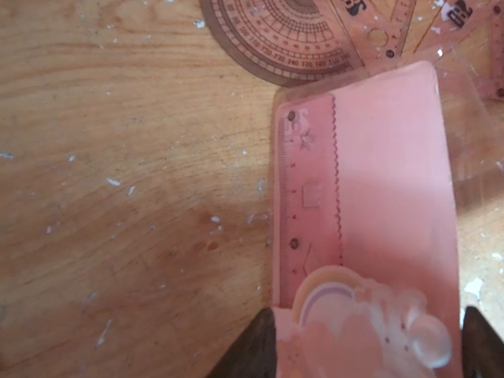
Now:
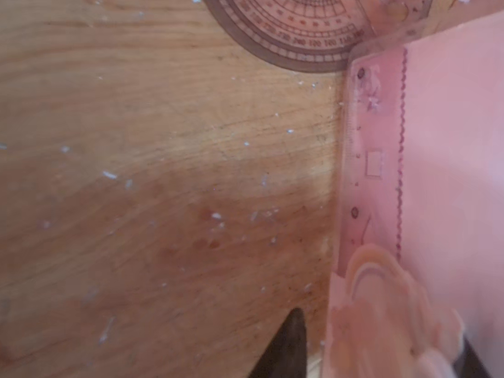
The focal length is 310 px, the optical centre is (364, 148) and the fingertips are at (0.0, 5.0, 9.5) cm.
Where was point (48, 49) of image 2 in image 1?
[60, 68]
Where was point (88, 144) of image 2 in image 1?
[94, 154]
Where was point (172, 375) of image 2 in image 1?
[169, 376]
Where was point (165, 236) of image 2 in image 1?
[165, 239]
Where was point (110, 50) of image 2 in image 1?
[118, 69]
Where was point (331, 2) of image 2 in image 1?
[321, 29]
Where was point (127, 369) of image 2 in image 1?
[122, 372]
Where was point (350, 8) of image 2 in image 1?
[337, 34]
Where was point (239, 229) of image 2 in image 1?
[236, 232]
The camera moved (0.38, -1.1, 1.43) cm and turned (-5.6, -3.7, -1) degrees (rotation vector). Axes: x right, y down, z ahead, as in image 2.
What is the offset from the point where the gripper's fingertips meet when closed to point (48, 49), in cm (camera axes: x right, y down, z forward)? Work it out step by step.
In image 1: (60, 68)
Lens distortion: small
Corrected for the turn = (60, 68) rotated by (5.6, 3.7, 1) degrees = (90, 35)
Disparity in x = 90 - 48 = 42 px
Pixels from centre = 90 - 364 = -274 px
Depth = (focal length × move right - pixels from centre × move ahead) / disparity = (310 × 0.38 - (-274) × 1.43) / 42 = (117.8 - (-391.82)) / 42 = 509.62 / 42 = 12.1 cm
Right of the camera ≈ -12.4 cm
Down from the camera ≈ -3.6 cm
From the fingertips = (right, down, depth) - fingertips = (-12.4, -3.6, 12.1) - (0.0, 5.0, 9.5) = (-12.4, -8.6, 2.6) cm
Would closing now pinch that exact spot? no
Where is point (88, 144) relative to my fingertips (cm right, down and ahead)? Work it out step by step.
In image 1: (94, 154)
Lens distortion: small
Corrected for the turn = (94, 154) rotated by (5.6, 3.7, 1) degrees = (127, 120)
Disparity in x = 127 - 88 = 39 px
Pixels from centre = 127 - 364 = -237 px
Depth = (focal length × move right - pixels from centre × move ahead) / disparity = (310 × 0.38 - (-237) × 1.43) / 39 = (117.8 - (-338.91)) / 39 = 456.71 / 39 = 11.7 cm
Right of the camera = (x - centre x) × depth / focal length = (88 - 364) × 11.7 / 310 = -10.4 cm
Down from the camera = (y - centre y) × depth / focal length = (144 - 148) × 11.7 / 310 = -0.2 cm
From the fingertips = (right, down, depth) - fingertips = (-10.4, -0.2, 11.7) - (0.0, 5.0, 9.5) = (-10.4, -5.2, 2.2) cm
Would closing now pinch that exact spot? no
